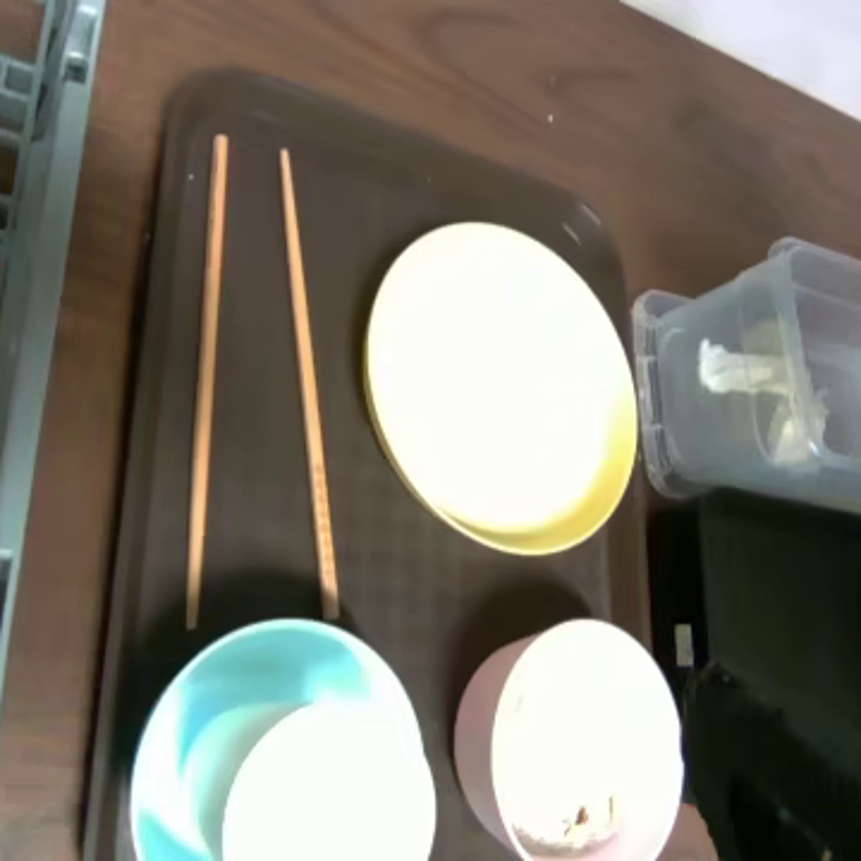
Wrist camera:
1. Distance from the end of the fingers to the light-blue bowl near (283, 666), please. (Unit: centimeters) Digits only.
22.7
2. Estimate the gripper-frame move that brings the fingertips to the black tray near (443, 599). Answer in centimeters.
6.3 right, 17.7 down and 24.5 forward
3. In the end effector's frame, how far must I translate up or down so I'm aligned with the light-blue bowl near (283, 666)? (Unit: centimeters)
15.1 down
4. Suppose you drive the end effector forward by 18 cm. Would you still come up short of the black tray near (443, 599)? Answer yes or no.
Yes
